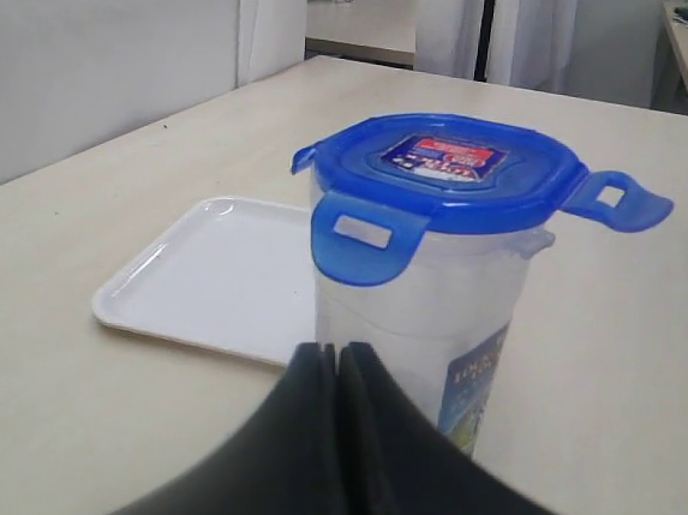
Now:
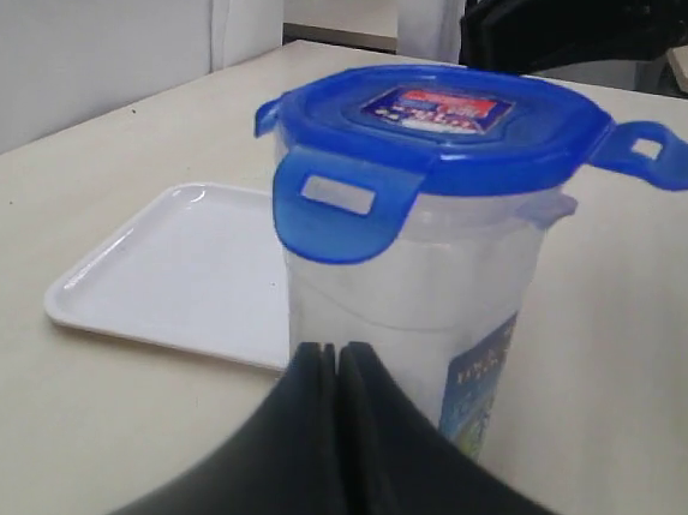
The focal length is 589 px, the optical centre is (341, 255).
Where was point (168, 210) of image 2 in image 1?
[200, 222]
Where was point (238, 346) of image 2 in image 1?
[265, 348]
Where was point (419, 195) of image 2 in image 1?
[426, 233]
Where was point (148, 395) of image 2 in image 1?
[186, 390]
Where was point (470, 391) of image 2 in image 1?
[467, 390]
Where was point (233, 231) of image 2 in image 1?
[259, 242]
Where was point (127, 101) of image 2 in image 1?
[159, 116]
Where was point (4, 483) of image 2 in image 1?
[64, 463]
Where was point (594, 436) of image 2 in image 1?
[585, 436]
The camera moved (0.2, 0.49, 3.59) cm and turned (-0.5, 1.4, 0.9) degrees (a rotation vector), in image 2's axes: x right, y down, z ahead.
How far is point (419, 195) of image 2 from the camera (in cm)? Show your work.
In image 1: (426, 233)
Lens distortion: small
With the camera's turn undone = (426, 233) rotated by (0.5, -1.4, -0.9) degrees = (411, 227)
Parallax in y = 227 − 195 = 32 px
Pixels from centre = 227 − 255 = -28 px
Depth = (focal length × move down − pixels from centre × move ahead) / parallax = (589 × 0.49 − (-28) × 3.59) / 32 = (288.61 − (-100.52)) / 32 = 389.13 / 32 = 12.2 cm
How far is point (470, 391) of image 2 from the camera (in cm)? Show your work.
In image 1: (467, 390)
Lens distortion: small
With the camera's turn undone = (467, 390) rotated by (0.5, -1.4, -0.9) degrees = (454, 382)
Parallax in x = 454 − 470 = -16 px
Pixels from centre = 454 − 341 = 113 px
Depth = (focal length × move right − pixels from centre × move ahead) / parallax = (589 × 0.2 − 113 × 3.59) / (-16) = (117.8 − 405.67) / (-16) = -287.87 / (-16) = 18.0 cm
